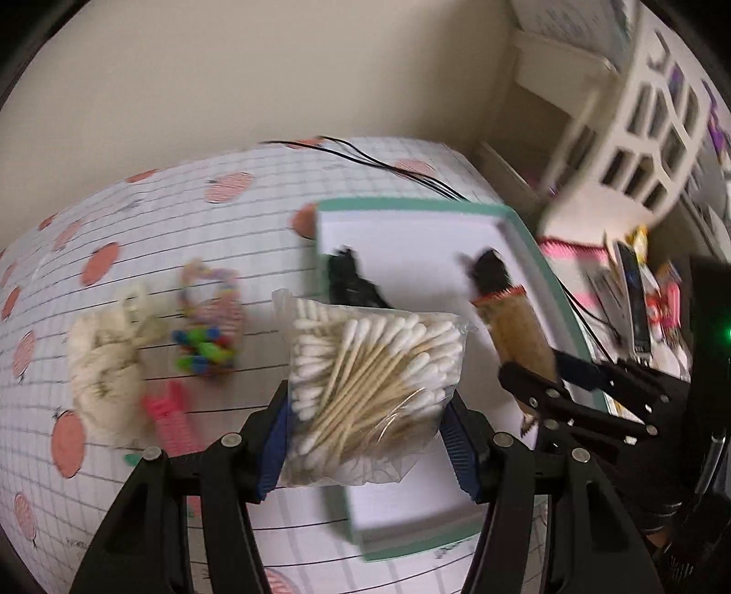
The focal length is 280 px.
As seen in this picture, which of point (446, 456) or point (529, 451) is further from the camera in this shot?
point (446, 456)

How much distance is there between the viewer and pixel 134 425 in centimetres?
15.0

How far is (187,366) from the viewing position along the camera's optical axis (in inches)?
5.89

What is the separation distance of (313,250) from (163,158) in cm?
38.8

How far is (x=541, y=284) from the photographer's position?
251mm

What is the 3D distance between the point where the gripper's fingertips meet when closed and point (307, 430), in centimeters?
4.2

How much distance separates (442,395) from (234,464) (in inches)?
2.97

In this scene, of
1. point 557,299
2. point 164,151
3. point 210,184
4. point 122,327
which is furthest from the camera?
point 164,151

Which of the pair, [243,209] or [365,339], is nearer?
[365,339]

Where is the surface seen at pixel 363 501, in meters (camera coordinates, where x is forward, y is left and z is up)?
(0.150, 0.001, -0.119)

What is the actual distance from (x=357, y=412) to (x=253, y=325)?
14.4 centimetres

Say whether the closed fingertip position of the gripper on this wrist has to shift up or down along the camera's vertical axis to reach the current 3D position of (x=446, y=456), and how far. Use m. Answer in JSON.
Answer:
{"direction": "down", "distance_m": 0.063}

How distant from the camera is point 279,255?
0.25 metres

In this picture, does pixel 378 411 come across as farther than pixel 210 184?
No

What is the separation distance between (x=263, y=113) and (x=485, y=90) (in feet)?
1.33

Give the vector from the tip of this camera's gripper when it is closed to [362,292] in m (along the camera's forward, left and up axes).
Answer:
(0.074, 0.001, 0.051)

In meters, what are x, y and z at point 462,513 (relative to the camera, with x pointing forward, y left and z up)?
(0.148, -0.067, -0.136)

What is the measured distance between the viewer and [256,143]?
1.207ft

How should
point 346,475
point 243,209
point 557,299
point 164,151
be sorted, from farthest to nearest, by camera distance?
point 164,151 > point 243,209 > point 557,299 > point 346,475

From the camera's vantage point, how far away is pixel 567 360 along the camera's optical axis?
150mm

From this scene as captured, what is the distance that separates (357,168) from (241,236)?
0.19m

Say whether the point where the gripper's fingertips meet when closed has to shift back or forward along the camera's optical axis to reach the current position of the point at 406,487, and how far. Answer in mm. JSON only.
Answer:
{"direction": "forward", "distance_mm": 27}

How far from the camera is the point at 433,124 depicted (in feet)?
1.41

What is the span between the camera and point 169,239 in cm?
24.9

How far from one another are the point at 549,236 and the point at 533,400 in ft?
0.93

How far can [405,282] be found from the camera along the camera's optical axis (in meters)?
0.24

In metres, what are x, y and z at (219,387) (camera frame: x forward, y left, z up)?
(0.180, 0.105, -0.053)
